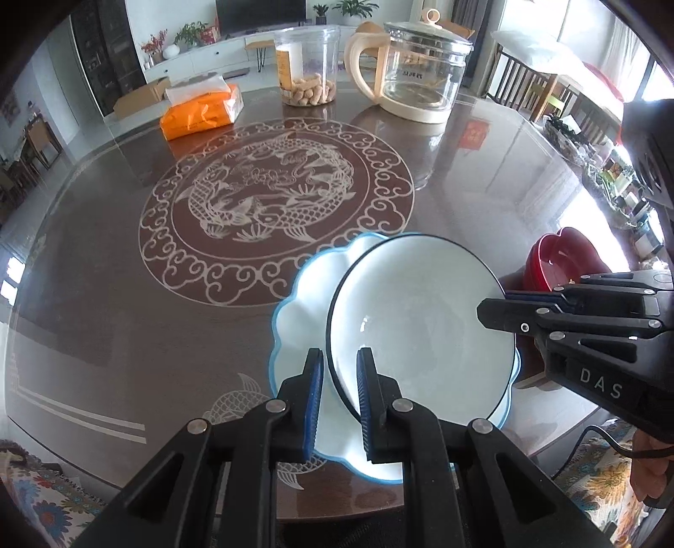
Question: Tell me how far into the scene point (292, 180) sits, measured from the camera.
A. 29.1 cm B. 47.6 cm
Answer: A

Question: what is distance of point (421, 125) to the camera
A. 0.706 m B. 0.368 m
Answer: B

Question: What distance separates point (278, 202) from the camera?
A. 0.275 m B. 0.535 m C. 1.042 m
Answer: A

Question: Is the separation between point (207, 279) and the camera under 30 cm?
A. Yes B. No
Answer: A

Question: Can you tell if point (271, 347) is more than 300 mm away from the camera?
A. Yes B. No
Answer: B

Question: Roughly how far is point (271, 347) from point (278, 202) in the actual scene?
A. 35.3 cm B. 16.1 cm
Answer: B

